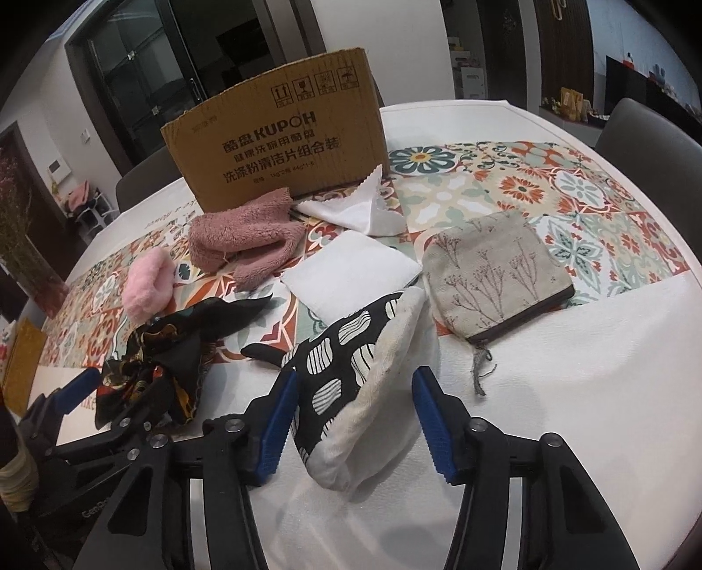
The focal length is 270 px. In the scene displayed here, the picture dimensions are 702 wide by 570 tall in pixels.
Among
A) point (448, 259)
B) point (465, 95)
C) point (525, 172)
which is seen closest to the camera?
point (448, 259)

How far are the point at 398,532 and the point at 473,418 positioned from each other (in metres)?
0.08

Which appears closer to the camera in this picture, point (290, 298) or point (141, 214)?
point (290, 298)

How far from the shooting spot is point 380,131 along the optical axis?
0.23 metres

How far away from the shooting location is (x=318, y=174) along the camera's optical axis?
0.27m

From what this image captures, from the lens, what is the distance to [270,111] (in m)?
0.20

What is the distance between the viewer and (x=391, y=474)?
0.12 metres

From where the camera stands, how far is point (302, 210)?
0.26 metres

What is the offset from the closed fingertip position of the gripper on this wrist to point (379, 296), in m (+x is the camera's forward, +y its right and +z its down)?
(0.051, 0.015, -0.040)

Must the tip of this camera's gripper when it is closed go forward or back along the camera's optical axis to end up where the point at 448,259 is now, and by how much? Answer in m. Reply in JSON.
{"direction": "forward", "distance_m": 0.033}

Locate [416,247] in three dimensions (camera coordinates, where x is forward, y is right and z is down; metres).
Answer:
(0.205, 0.048, -0.043)

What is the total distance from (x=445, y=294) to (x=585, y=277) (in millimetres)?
124

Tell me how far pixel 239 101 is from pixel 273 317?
0.696 ft

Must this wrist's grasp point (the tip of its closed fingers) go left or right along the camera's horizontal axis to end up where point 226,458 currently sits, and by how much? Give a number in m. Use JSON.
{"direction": "left", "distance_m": 0.036}

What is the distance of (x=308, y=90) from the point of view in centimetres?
19.3

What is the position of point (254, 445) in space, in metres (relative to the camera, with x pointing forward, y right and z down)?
(0.067, -0.029, 0.042)

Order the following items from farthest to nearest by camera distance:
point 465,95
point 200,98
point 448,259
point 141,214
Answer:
1. point 465,95
2. point 200,98
3. point 141,214
4. point 448,259

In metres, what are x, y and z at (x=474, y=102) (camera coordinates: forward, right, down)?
(0.463, 0.280, -0.470)

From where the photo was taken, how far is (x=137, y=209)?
1.894 feet

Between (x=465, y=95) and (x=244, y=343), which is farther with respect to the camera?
(x=465, y=95)

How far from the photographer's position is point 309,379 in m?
0.12

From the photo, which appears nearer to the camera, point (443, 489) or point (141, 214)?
point (443, 489)

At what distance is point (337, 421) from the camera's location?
9.3 centimetres

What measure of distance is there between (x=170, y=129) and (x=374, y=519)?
0.37 meters

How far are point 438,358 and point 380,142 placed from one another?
8.70 inches

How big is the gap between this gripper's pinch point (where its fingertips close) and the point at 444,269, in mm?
85

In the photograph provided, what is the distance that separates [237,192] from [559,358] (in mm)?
339
